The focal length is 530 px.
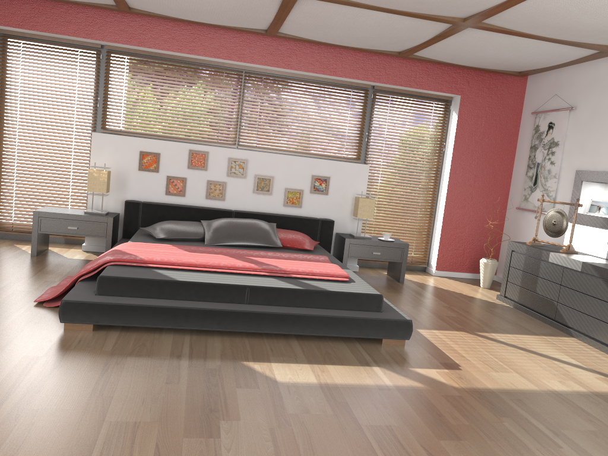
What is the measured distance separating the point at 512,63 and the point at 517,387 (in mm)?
3406

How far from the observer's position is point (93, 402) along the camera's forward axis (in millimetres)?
2276

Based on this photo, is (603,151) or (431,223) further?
(431,223)

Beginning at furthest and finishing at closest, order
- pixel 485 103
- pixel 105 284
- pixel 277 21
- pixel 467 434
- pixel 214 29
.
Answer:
pixel 485 103 → pixel 214 29 → pixel 277 21 → pixel 105 284 → pixel 467 434

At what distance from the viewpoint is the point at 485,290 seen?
224 inches

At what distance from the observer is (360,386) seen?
2772 millimetres

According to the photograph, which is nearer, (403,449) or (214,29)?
(403,449)

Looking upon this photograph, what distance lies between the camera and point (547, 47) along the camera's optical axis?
4.53m

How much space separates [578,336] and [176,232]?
345cm

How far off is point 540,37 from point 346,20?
159cm

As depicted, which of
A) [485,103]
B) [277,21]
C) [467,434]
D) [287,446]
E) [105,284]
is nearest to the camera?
[287,446]

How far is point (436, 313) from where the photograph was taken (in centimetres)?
448

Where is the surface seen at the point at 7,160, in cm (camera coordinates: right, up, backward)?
(-306, 70, -543)

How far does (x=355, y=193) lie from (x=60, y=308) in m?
3.51

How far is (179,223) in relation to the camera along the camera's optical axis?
4.88 metres

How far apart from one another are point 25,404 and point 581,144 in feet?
16.8

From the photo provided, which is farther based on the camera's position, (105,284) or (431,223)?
(431,223)

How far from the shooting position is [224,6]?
4.34 m

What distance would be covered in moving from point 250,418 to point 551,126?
4763mm

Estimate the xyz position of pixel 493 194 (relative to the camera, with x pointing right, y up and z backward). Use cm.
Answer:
(224, 40, -624)

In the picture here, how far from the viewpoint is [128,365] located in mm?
2698

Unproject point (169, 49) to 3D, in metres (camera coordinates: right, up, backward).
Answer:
(-1.37, 1.81, -5.35)

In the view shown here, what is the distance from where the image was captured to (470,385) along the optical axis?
9.72 feet
